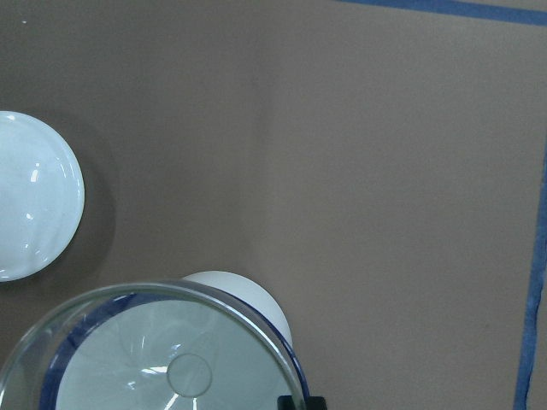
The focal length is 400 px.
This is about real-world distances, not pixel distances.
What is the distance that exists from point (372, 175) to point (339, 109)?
1.86 inches

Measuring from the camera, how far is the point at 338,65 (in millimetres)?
258

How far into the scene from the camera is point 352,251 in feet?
0.832

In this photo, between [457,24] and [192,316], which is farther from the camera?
[457,24]

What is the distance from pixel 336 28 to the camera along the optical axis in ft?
0.847

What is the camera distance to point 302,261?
25.4cm

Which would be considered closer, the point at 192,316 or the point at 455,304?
the point at 192,316

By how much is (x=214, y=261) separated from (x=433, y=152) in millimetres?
157

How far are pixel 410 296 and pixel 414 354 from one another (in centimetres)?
3.6

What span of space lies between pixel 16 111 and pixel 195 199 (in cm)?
13.4

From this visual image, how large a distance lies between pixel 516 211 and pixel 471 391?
0.117 metres

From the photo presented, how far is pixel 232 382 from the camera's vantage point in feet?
0.588

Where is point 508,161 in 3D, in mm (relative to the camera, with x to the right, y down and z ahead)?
(150, -30, 253)

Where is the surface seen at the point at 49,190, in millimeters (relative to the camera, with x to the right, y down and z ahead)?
(-142, -10, 252)

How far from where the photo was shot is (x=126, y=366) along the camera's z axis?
0.599ft

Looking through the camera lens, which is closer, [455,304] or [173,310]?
[173,310]

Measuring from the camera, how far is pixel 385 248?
0.831ft

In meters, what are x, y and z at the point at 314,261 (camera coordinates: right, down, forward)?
(0.026, 0.035, 0.254)

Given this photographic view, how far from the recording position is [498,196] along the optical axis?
25.3 centimetres

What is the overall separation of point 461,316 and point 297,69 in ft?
0.620

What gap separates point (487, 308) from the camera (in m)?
0.250
